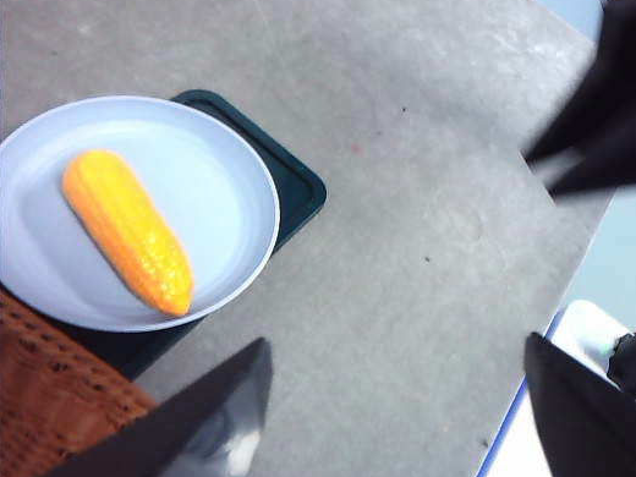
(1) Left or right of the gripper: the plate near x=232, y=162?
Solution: Left.
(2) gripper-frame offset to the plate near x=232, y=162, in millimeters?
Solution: Left 147 mm / down 54 mm / forward 368 mm.
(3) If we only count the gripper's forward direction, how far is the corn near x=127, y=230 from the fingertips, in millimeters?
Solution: 260 mm.
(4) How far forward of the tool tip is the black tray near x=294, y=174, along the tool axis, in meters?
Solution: 0.388 m.
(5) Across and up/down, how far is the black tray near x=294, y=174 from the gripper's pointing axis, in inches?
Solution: Left 3.9 in / down 2.8 in.
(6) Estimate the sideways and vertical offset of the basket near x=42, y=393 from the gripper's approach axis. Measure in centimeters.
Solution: Left 20.1 cm / down 13.1 cm.
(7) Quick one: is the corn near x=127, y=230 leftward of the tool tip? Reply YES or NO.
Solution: YES.
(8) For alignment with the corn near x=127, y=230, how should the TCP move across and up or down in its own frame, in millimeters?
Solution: Left 192 mm / down 75 mm.
